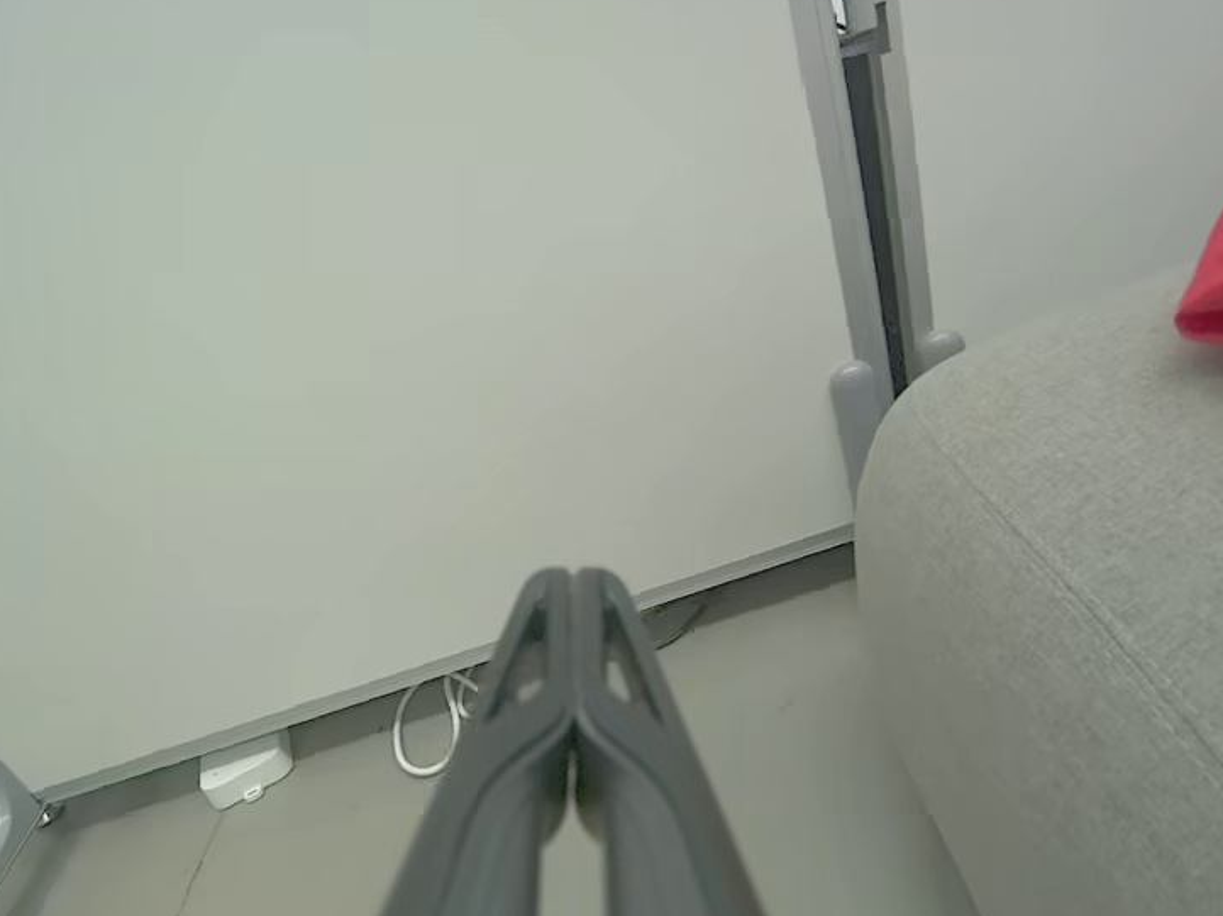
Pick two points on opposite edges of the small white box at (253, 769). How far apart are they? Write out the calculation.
Physical size ≈ 9.8 cm
Edges: (200, 786), (292, 757)
Size in the image = √((292 − 200)² + (786 − 757)²) = 96 px
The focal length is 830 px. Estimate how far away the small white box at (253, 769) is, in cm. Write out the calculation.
Depth = focal length × physical size ÷ size in the image = 830 × 9.8 ÷ 96 = 84.7 cm
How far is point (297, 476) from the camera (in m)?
0.720
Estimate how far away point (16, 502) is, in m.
0.710
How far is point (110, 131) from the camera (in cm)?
57.6
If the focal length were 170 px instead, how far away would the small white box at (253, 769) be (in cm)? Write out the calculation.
Depth = focal length × physical size ÷ size in the image = 170 × 9.8 ÷ 96 = 17.4 cm
